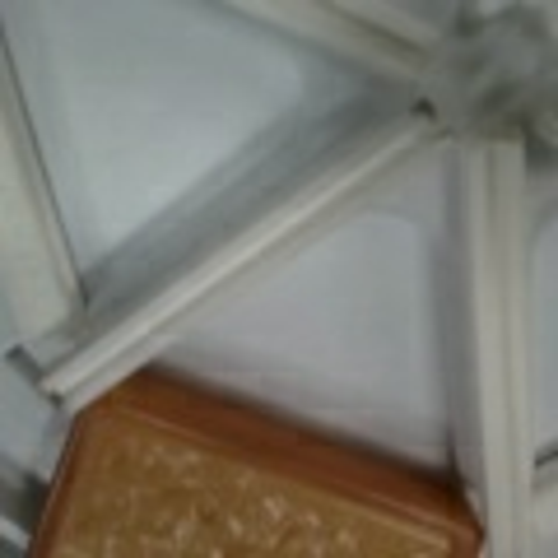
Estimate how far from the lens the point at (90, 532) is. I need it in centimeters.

14.1cm

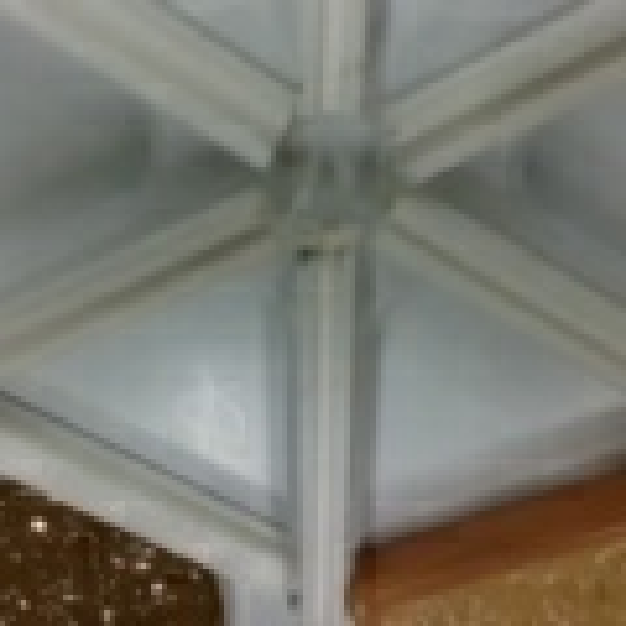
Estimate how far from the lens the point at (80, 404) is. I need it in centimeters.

14.8cm

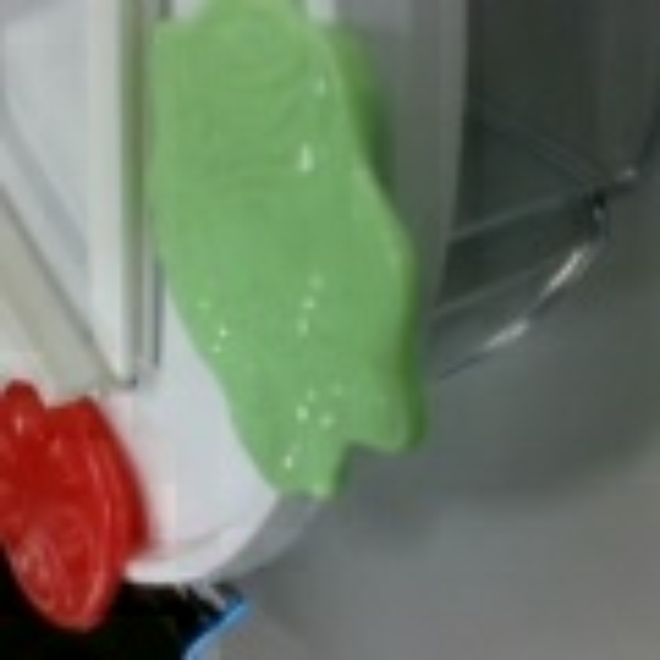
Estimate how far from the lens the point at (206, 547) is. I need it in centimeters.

16.8cm

